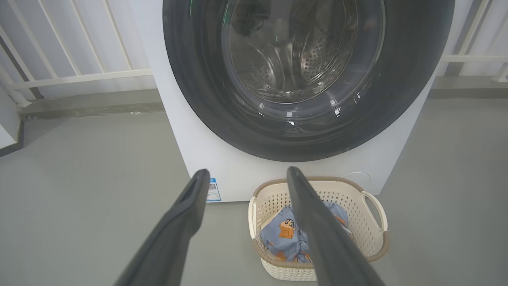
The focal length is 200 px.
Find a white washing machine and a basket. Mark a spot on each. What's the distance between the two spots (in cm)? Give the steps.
White washing machine: at (295, 78), depth ~ 43.8 cm
Basket: at (337, 191), depth ~ 52.3 cm
Gap in the image plane ~ 30.7 cm
Depth gap = 52.3 - 43.8 = 8.5 cm
Distance = sqrt(gap in the image plane**2 + depth gap**2) = sqrt(30.7**2 + 8.5**2) = 31.9 cm
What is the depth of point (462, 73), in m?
1.189
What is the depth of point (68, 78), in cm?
109.0
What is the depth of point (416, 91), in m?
0.350
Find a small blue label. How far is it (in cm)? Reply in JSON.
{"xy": [214, 196], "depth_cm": 59.4}
